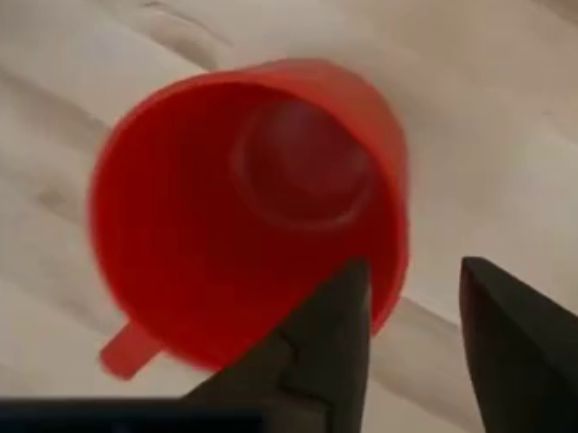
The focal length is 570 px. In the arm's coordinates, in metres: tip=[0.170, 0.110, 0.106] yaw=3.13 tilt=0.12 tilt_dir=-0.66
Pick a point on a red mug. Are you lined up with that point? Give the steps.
Red mug: pixel (254, 215)
Spot straight below the gripper: (427, 141)
Gap right in the picture ≈ -0.071 m
Gap up in the picture ≈ -0.031 m
Picture right, in the arm's axes = (cos(yaw), sin(yaw)) = (cos(3.13), sin(3.13)) = (-1.000, 0.012)
Picture up, in the arm's axes = (-sin(yaw), cos(yaw)) = (-0.012, -1.000)
Move = gap right * picture right + gap up * picture up = -0.071 * (-1.000, 0.012) + (-0.031) * (-0.012, -1.000) = (0.071, 0.030) m
Goal = tip + move = (0.170, 0.110) + (0.071, 0.030) = (0.241, 0.140) m
Distance to move = sqrt(0.071^2 + 0.030^2) = 0.077 m
Lined up (within 0.02 m)? 0.077 >= 0.02, so no
